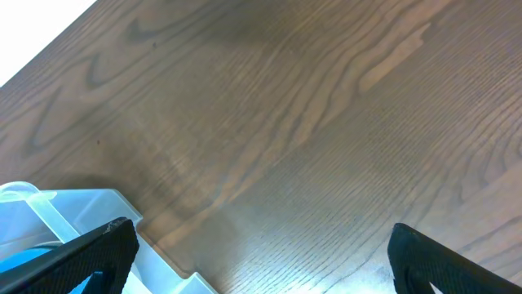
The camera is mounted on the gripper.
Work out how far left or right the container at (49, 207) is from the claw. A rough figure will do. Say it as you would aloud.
Left: nineteen centimetres.

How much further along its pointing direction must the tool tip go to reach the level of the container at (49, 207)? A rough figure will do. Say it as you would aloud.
Twelve centimetres.

